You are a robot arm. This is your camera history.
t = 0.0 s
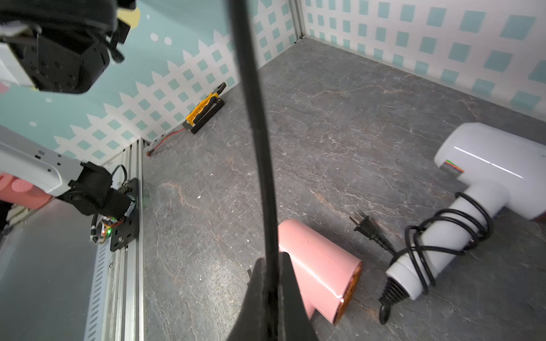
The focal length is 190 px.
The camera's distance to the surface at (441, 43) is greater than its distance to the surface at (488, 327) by 0.182m.
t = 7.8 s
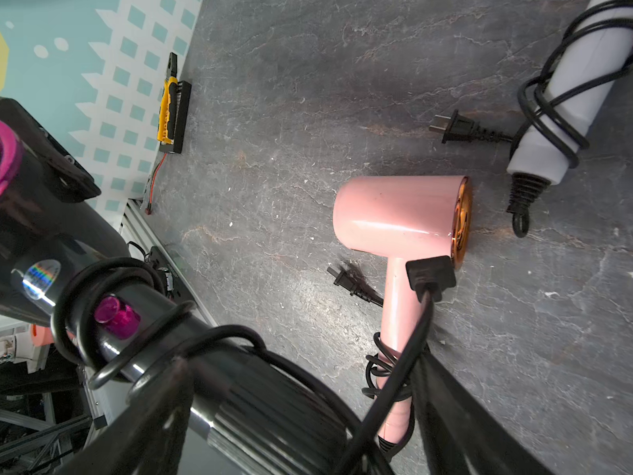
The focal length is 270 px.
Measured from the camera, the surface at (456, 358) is 0.268m away.
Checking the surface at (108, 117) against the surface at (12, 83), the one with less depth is the surface at (12, 83).
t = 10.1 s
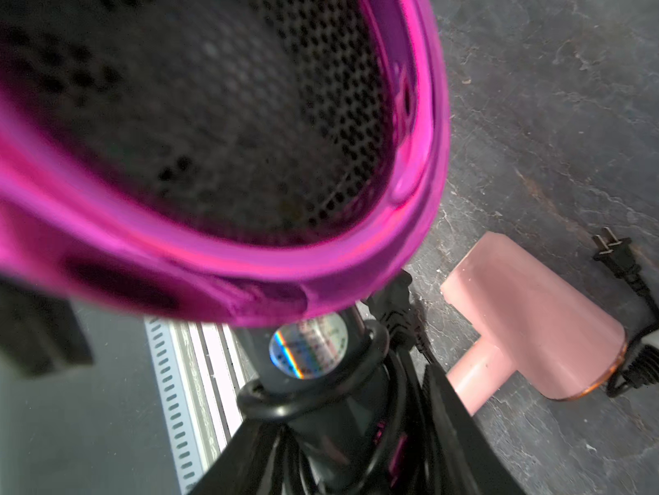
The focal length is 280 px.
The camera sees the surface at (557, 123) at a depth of 0.255m.
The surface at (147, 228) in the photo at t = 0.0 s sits 0.456m from the camera.
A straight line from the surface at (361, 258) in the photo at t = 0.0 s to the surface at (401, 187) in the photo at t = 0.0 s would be 0.127m long.
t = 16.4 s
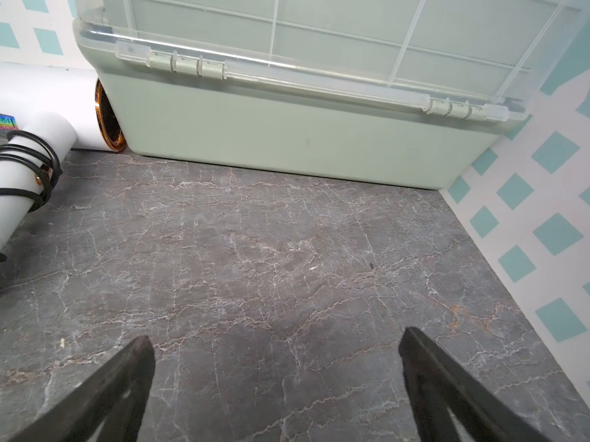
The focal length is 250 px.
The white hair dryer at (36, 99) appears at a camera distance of 0.201m.
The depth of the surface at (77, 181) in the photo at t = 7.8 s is 0.136m.
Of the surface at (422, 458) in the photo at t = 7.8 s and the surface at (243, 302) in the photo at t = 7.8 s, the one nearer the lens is the surface at (422, 458) in the photo at t = 7.8 s.
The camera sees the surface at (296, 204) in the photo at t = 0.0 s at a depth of 0.356m.
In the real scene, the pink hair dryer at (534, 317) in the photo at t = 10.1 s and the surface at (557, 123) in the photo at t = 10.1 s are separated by 0.190m, point to point.
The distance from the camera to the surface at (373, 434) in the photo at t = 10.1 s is 0.073m.
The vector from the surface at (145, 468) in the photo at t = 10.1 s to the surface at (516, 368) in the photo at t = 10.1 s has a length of 0.461m.
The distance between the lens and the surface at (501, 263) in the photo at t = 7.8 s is 0.252m.
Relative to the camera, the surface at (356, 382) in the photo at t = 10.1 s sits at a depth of 0.069m.
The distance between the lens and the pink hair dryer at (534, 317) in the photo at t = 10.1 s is 0.191m.
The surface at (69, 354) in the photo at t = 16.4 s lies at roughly 0.142m from the camera.
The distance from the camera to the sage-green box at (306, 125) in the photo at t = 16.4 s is 0.245m.
